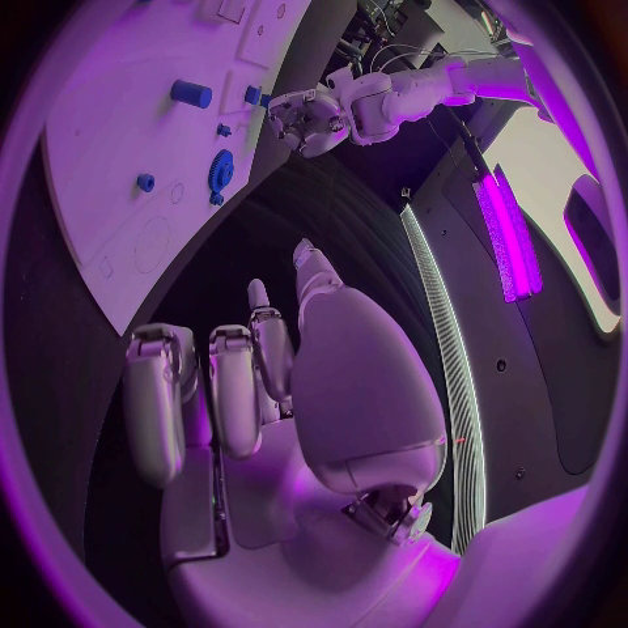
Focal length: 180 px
is the spot at pixel (207, 191) closer than 10 cm to the camera
Yes or no?
no
Say whether the spot at pixel (448, 296) sits closer to the lens than the spot at pixel (419, 247) does. Yes or no?
yes
From where the camera sits, does the spot at pixel (395, 300) lie nearer than the spot at pixel (217, 202)? Yes or no?
no
Of the spot at pixel (438, 186) and the spot at pixel (401, 285), which lies nearer to the camera? Reply in plain English.
Pretty sure it's the spot at pixel (401, 285).
The spot at pixel (419, 247) to the spot at pixel (438, 186), how far? Reply in plain English.
~105 cm
